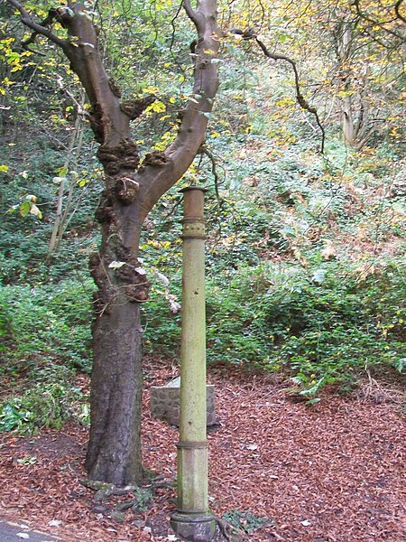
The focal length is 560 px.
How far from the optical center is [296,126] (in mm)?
14914

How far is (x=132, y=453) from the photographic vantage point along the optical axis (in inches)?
187

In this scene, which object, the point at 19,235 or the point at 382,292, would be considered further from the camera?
the point at 19,235

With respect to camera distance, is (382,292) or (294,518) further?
(382,292)

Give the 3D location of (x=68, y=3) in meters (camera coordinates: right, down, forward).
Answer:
(-1.22, -2.43, 5.11)

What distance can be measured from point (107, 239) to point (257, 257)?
6.45m

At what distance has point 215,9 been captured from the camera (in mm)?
5980

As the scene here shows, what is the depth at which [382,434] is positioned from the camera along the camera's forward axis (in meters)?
6.68

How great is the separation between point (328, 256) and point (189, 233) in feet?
21.0

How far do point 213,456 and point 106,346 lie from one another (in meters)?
2.24

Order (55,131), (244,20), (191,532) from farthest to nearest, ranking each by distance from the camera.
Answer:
(55,131) > (244,20) > (191,532)

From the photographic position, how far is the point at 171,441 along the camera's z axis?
6.38 meters

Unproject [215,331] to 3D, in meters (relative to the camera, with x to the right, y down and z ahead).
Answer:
(0.20, 0.98, 9.05)

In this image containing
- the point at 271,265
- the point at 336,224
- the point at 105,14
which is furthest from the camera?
the point at 336,224

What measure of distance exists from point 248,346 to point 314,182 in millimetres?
6513

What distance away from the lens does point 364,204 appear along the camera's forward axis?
12398 millimetres

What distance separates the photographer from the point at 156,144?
7.20m

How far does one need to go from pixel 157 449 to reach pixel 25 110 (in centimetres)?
1002

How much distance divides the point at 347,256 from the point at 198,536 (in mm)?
7150

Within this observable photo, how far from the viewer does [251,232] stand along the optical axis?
497 inches

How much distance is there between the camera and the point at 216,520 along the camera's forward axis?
448cm

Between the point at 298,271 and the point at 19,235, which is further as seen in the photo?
the point at 19,235

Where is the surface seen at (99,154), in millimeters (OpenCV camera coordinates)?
(-946, -1070, 5160)
